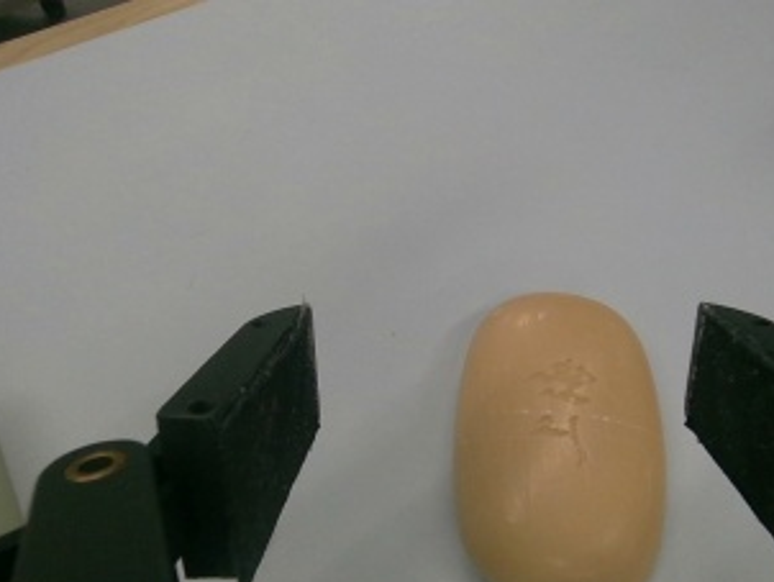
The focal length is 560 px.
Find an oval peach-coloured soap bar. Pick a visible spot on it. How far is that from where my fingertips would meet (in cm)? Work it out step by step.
Where the fingertips would meet: pixel (496, 339), depth ≈ 11.2 cm
Oval peach-coloured soap bar: pixel (559, 447), depth ≈ 14.3 cm
Ahead = object depth − fingertip depth = 14.3 − 11.2 = 3.1 cm
Right of the fingertips ≈ 1.9 cm
Down from the fingertips ≈ 3.0 cm
Distance = √(ahead² + right² + down²) = √(3.1² + 1.9² + 3.0²) = 4.7 cm
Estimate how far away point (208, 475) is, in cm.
6.6
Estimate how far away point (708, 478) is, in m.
0.162
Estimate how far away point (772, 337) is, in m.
0.085
